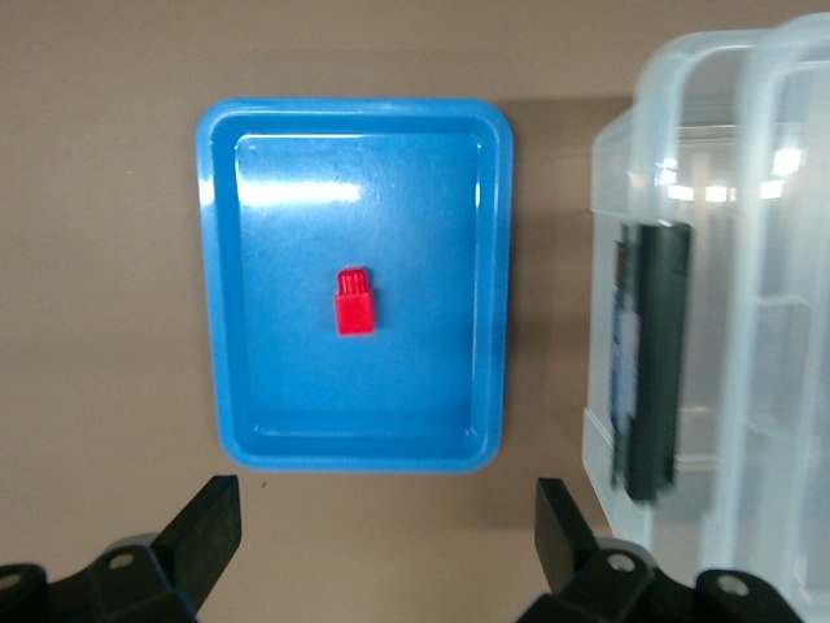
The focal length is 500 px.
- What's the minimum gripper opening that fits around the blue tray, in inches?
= 10.4
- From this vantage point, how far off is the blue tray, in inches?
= 17.6
